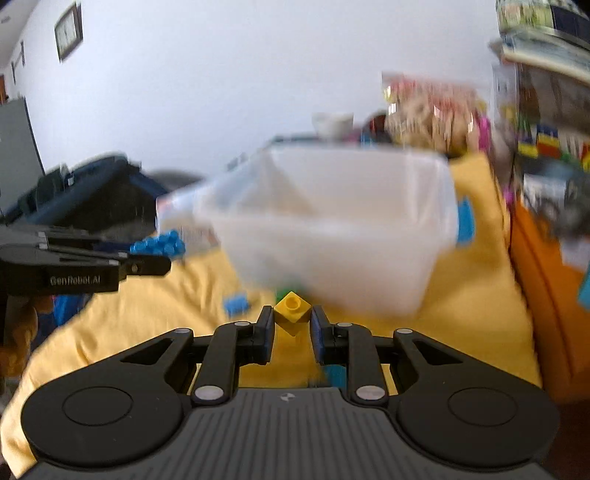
Of the yellow cloth @ 475,295 and the spot at 153,132, the camera is closer to the yellow cloth @ 475,295.
The camera's distance to the small yellow brick @ 291,308 comes out to 0.13 meters.
The z-distance from the camera to the spot at 264,72 is 0.59 meters.
The depth of the spot at 354,260 is 0.24 meters.
The camera's distance to the spot at 117,218 comes out to 0.84 meters.
The picture puts the spot at 383,48 at a depth of 0.47 meters.
